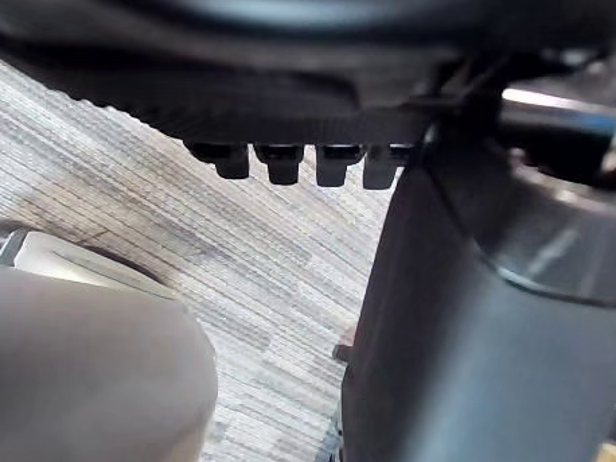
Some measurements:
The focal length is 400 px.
Give me the range from the camera to the surface at (303, 125).
0.063 m

am i right that the surface at (258, 422) is further from camera than the surface at (466, 315)
True or false?
true

From the surface at (303, 125), how far is the surface at (258, 422)?
0.557 m

Assess if the surface at (98, 228) is at a larger distance from the camera than the surface at (533, 43). True or false?
true

Give me the depth of the surface at (358, 364).
0.061 m

